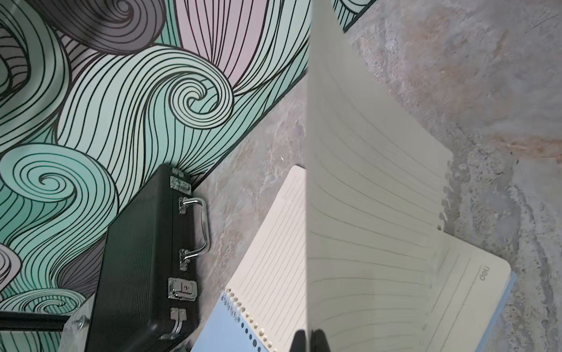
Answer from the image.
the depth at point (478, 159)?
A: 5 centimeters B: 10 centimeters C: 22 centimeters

C

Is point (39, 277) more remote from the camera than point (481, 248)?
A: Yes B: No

A

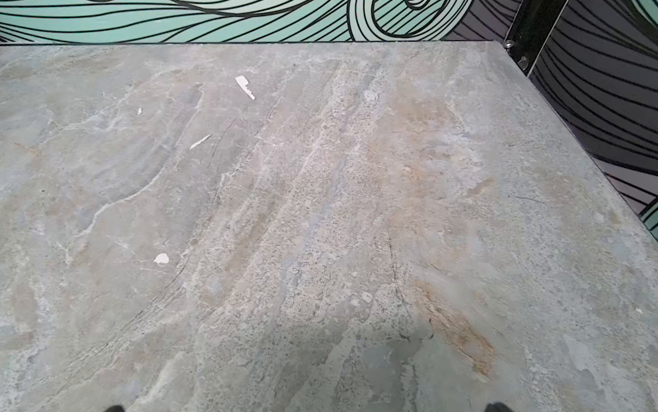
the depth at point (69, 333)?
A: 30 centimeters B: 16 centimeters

B

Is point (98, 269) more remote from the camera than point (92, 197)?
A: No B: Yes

A

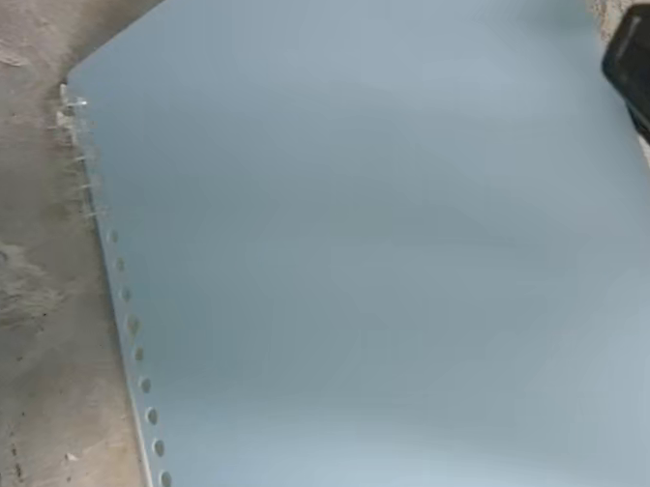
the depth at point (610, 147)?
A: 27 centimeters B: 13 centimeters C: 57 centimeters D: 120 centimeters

B

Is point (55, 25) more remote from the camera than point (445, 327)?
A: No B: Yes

B

